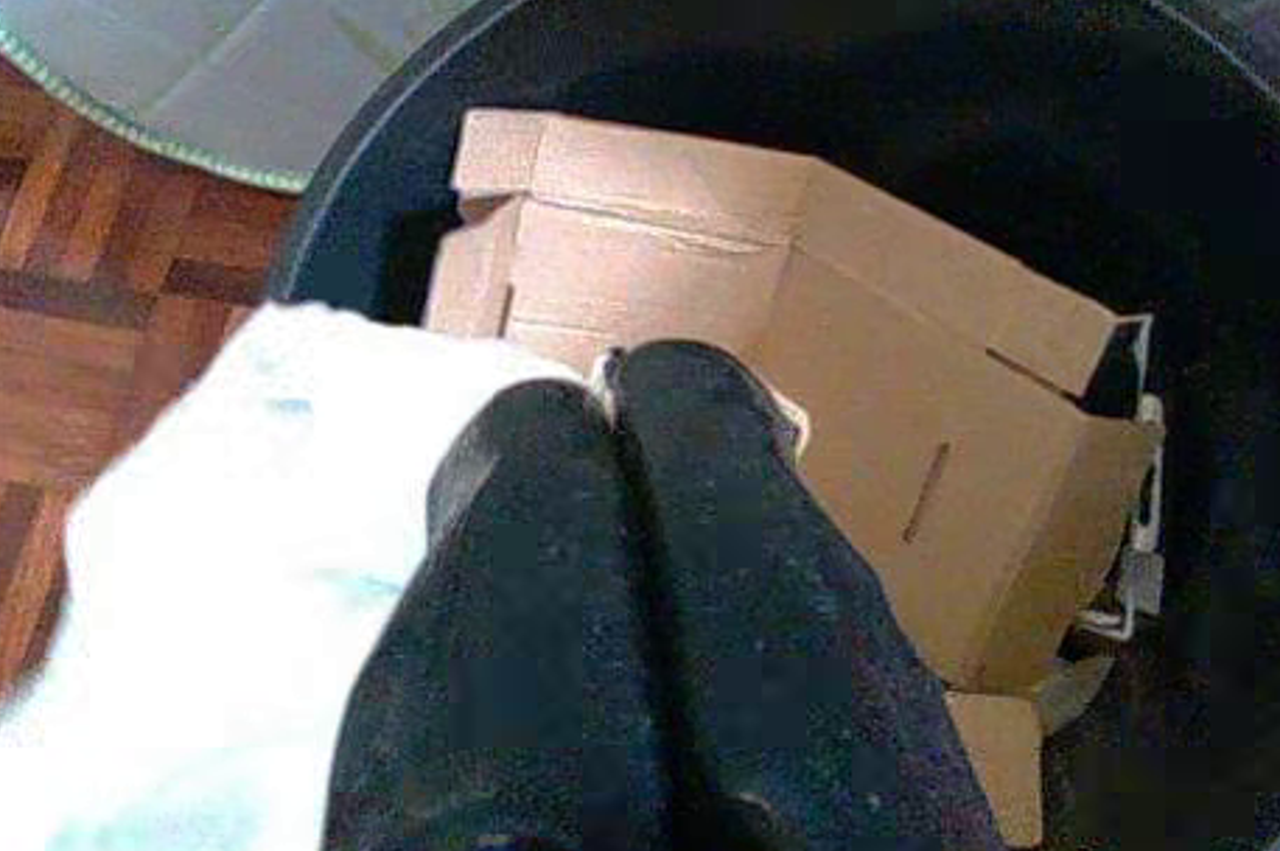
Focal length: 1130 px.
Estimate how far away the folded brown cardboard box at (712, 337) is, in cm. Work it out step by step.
Actual size ≈ 22.9 cm
Endpoints: (460, 213), (1118, 538)
Apparent size = √((1118 - 460)² + (538 - 213)²) = 734 px
Distance from the camera = focal length · actual size / apparent size = 1130 · 22.9 / 734 = 35.3 cm
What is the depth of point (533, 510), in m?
0.067
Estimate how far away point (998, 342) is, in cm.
33.9
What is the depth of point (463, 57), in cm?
32.8
